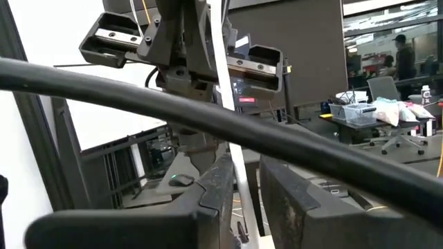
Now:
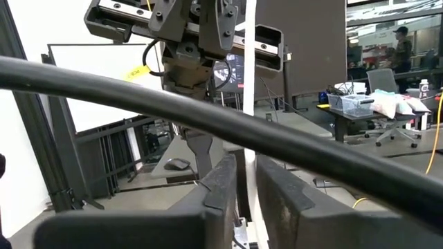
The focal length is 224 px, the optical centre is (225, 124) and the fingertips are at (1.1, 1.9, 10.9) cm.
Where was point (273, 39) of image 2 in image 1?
[270, 58]
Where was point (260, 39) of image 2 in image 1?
[256, 60]
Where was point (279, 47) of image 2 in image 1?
[277, 67]
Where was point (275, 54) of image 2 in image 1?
[273, 74]
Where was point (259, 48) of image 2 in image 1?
[254, 68]
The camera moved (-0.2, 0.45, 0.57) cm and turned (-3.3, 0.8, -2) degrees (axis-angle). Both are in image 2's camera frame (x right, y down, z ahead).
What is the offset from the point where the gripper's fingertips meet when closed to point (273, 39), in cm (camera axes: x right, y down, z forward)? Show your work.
Same point in image 1: (270, 58)
Lens distortion: small
Corrected for the turn = (270, 58) rotated by (3.3, -0.8, 2) degrees = (270, 46)
Disparity in y = 46 - 39 = 7 px, too small to triangulate
Depth by eye ≈ 23.7 cm
Right of the camera = (x - centre x) * depth / focal length = (273 - 225) * 23.7 / 224 = 5.1 cm
Down from the camera = (y - centre y) * depth / focal length = (39 - 124) * 23.7 / 224 = -9.0 cm
Offset = (right, down, depth) - fingertips = (5.1, -9.0, 23.7) - (1.1, 1.9, 10.9) = (4.0, -10.9, 12.8) cm
Would the fingertips close on that exact spot? no
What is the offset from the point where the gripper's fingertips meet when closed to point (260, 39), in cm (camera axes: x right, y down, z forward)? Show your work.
Same point in image 1: (256, 60)
Lens distortion: small
Corrected for the turn = (256, 60) rotated by (3.3, -0.8, 2) degrees = (256, 47)
Disparity in y = 47 - 39 = 8 px, too small to triangulate
Depth by eye ≈ 23.4 cm
Right of the camera = (x - centre x) * depth / focal length = (260 - 225) * 23.4 / 224 = 3.7 cm
Down from the camera = (y - centre y) * depth / focal length = (39 - 124) * 23.4 / 224 = -8.9 cm
Offset = (right, down, depth) - fingertips = (3.7, -8.9, 23.4) - (1.1, 1.9, 10.9) = (2.6, -10.8, 12.5) cm
Would the fingertips close on that exact spot? no
